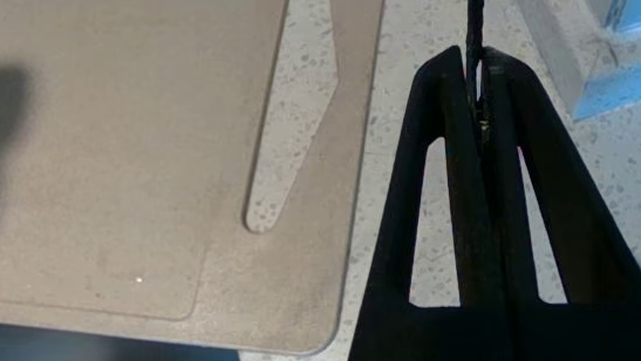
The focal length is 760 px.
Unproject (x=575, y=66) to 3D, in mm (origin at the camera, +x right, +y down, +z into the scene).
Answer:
(111, -50, 319)

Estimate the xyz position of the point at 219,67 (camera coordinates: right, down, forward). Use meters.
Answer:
(-0.049, -0.056, 0.376)

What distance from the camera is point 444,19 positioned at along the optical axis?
1.215ft

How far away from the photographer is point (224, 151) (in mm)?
361

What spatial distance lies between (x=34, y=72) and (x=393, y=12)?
0.180m

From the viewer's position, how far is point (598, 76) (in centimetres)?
31.3

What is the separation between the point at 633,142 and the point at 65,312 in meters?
0.262

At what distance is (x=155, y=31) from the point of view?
387 mm

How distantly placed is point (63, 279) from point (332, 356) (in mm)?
123

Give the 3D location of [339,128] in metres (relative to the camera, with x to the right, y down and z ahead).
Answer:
(0.009, -0.025, 0.358)

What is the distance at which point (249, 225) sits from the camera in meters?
0.348

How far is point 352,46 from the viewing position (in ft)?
1.216

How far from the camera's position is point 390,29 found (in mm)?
372

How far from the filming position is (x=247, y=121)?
36.5cm

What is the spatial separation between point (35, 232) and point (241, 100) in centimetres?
10.8

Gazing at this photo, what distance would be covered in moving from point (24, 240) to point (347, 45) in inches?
6.77

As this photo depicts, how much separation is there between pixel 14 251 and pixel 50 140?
0.176 feet

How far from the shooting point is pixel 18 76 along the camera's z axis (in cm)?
38.8
